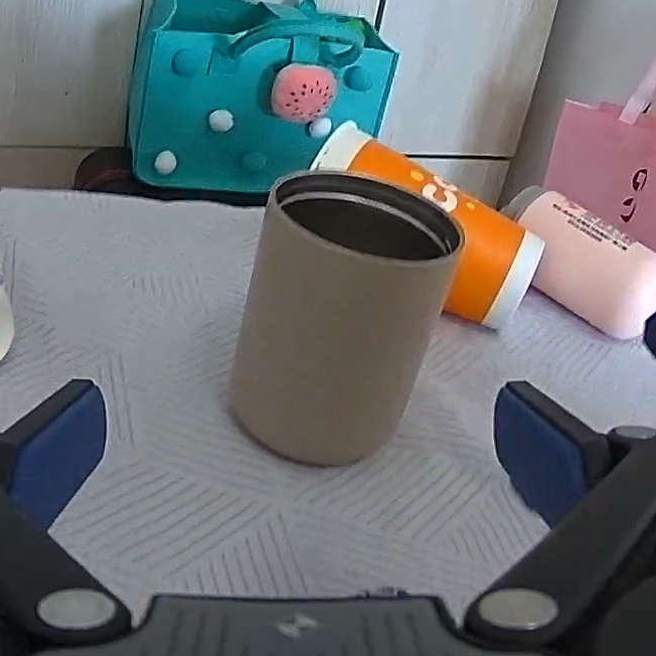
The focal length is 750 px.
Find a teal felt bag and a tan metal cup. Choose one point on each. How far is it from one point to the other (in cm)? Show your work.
Teal felt bag: pixel (259, 88), depth ≈ 80.9 cm
Tan metal cup: pixel (339, 326), depth ≈ 25.7 cm
Gap in the image plane ≈ 18.5 cm
Depth gap = 80.9 - 25.7 = 55.2 cm
Total distance = √(gap in the image plane² + depth gap²) = √(18.5² + 55.2²) = 58.2 cm
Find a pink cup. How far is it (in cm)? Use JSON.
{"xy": [589, 266], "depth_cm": 42.9}
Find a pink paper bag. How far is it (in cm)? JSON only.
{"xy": [635, 188], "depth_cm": 94.7}
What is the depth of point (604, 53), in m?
1.106
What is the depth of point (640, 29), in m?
1.031
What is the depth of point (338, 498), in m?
0.276
